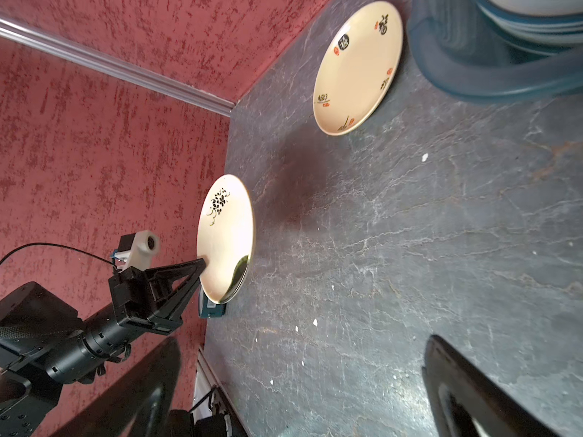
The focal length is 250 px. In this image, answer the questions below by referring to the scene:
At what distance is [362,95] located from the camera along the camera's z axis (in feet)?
1.026

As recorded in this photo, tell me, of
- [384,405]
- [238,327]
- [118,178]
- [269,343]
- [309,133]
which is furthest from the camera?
[118,178]

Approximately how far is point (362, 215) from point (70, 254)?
2.427ft

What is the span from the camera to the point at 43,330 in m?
0.284

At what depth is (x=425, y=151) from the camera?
23.7 cm

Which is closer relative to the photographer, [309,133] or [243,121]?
[309,133]

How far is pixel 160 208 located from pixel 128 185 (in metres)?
0.099

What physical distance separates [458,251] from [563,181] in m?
0.078

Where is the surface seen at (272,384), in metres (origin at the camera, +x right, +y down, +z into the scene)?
(-0.032, 0.261, 0.428)

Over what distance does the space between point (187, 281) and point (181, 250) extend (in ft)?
1.567

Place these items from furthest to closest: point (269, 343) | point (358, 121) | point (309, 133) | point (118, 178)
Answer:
1. point (118, 178)
2. point (269, 343)
3. point (309, 133)
4. point (358, 121)

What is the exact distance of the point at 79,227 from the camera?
656mm

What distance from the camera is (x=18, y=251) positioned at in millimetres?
599

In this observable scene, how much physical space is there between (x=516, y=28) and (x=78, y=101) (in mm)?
877

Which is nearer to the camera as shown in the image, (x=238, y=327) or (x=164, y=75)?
(x=238, y=327)

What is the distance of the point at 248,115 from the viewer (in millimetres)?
671

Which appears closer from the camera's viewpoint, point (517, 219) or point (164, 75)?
point (517, 219)

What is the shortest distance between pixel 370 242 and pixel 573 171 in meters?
0.167

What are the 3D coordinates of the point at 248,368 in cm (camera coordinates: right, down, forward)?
(-8.5, 27.9, 50.6)

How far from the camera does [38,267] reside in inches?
24.29

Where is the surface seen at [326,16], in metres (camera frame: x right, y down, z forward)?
(0.059, -0.318, 0.405)

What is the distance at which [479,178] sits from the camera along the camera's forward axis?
0.196m

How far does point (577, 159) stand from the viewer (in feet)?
0.496
